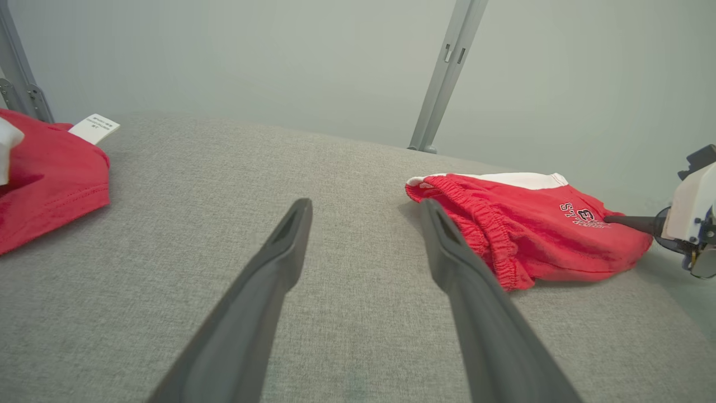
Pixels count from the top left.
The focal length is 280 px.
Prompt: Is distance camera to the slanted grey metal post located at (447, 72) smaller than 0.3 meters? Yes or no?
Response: No

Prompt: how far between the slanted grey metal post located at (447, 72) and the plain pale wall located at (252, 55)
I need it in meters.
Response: 0.466 meters

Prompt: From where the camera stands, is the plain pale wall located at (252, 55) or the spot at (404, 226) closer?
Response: The spot at (404, 226)

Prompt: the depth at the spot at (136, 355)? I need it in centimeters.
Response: 14.6 centimeters

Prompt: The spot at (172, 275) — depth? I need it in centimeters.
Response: 18.5 centimeters

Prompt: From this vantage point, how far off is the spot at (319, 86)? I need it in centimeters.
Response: 66.8 centimeters

